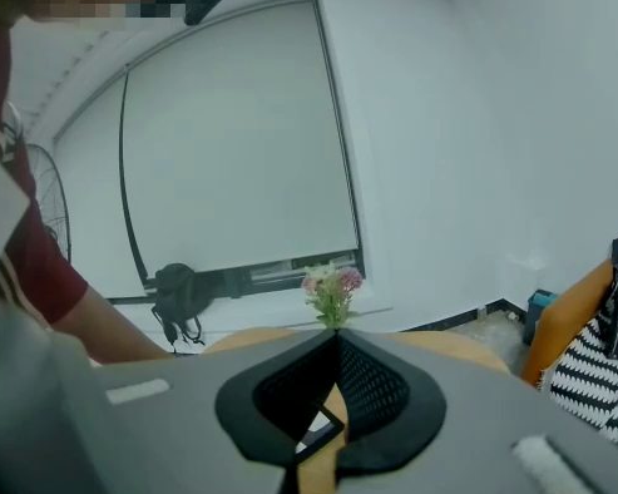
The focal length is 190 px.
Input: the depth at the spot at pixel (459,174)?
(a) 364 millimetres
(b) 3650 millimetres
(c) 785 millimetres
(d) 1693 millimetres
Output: c
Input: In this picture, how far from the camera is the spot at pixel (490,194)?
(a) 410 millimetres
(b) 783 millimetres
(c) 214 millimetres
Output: b
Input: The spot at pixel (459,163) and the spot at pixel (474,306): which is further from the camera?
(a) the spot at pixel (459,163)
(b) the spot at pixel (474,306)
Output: b
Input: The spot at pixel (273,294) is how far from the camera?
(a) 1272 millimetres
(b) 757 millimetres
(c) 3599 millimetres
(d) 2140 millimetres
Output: a
